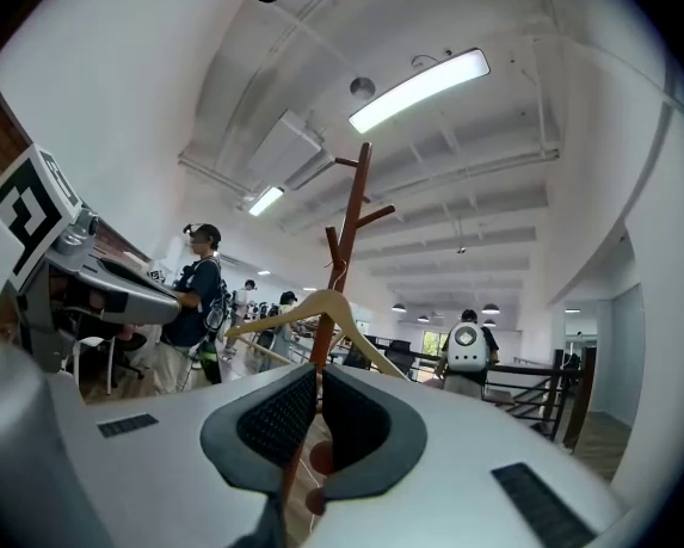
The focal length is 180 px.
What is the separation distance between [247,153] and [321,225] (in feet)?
7.316

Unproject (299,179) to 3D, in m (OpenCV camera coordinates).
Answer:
(-0.515, -1.167, 2.028)

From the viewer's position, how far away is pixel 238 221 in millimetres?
3649

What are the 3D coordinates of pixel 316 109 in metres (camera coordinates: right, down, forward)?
(-0.229, -1.741, 1.494)

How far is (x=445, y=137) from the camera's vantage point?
168.9 centimetres

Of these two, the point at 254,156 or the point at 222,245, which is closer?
the point at 254,156

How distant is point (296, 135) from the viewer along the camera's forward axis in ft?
4.542

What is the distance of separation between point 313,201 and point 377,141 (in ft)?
5.797

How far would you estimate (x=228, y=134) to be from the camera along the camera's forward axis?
176.4 centimetres

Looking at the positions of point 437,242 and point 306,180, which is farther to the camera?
point 437,242

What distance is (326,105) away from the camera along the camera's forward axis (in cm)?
145.1

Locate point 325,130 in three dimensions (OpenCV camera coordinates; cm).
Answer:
(-16.8, -169.8, 179.6)

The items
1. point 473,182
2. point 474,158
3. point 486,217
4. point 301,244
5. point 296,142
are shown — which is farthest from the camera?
point 301,244

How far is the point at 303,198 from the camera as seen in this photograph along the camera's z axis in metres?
3.331

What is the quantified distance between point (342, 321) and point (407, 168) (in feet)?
8.841

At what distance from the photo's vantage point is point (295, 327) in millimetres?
3008

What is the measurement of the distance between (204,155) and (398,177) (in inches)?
118.89

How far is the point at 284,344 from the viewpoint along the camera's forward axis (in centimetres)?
262.5

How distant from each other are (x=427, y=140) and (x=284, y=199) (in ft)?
9.020

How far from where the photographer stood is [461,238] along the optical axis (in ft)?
11.326

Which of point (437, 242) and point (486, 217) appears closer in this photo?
point (486, 217)

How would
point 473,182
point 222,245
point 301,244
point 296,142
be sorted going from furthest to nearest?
point 301,244 > point 222,245 > point 473,182 > point 296,142

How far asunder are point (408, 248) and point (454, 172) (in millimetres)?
2368
